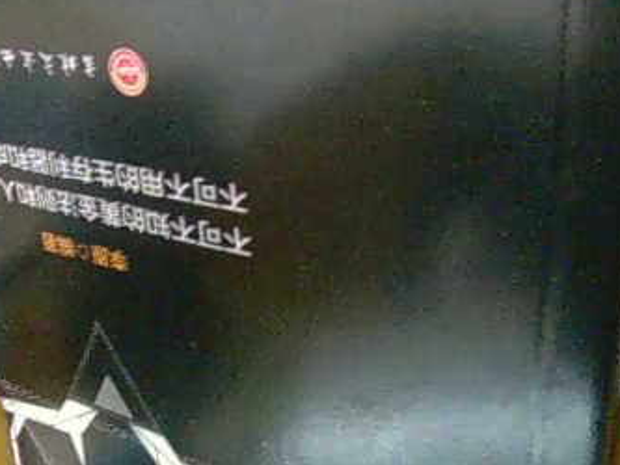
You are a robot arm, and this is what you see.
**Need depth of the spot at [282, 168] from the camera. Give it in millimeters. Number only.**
86

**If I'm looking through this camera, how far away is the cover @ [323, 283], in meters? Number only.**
0.090

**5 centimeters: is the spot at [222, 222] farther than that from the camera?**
yep

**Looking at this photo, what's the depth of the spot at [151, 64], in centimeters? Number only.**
8.9

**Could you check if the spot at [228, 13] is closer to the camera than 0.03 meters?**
nope

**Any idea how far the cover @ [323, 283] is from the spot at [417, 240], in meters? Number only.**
0.015

